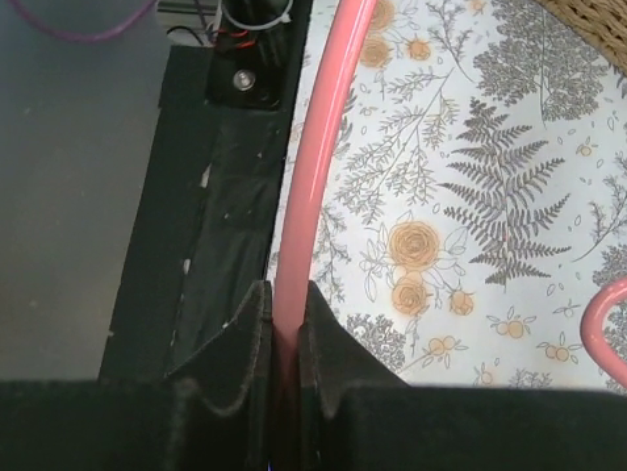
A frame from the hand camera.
I want to know how far pixel x=367, y=19 is from the camera. Tell me briefly.
Answer:
The depth of pixel x=367, y=19 is 0.096 m.
What distance is pixel x=559, y=87 from the camera at? Tell me briefly.
Answer:
The depth of pixel x=559, y=87 is 0.435 m.
Can you estimate how far pixel x=559, y=87 is from pixel x=234, y=66? Tell me briefly.
Answer:
The 3D distance between pixel x=234, y=66 and pixel x=559, y=87 comes to 0.279 m.
In this picture, how far from the camera is pixel x=335, y=109? Tell me briefly.
Answer:
From where the picture was taken, pixel x=335, y=109 is about 0.099 m away.
